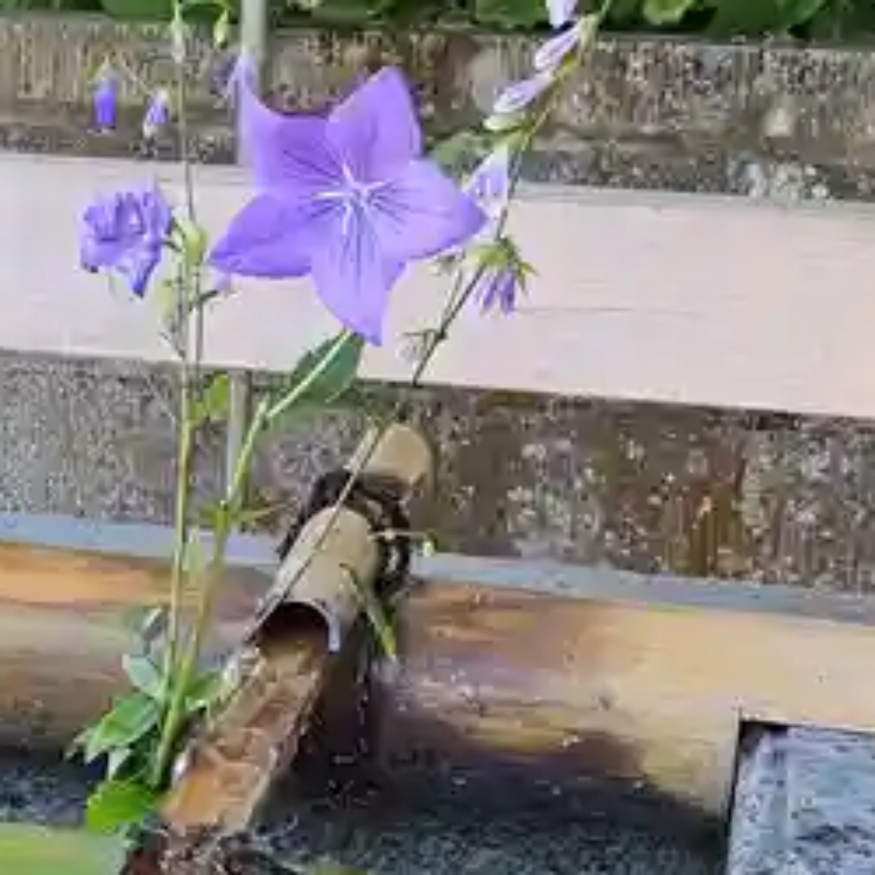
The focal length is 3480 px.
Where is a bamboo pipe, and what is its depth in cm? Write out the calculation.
Position in the image: (299, 645)
Endpoints: (169, 873), (411, 428)
Apparent size = sqrt((411 - 169)**2 + (873 - 428)**2) = 507 px
Physical size ~ 17.4 cm
Distance from the camera = focal length * physical size / apparent size = 3480 * 17.4 / 507 = 119.4 cm
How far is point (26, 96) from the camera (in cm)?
198.3
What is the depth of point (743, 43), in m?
1.893
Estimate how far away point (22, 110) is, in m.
1.986
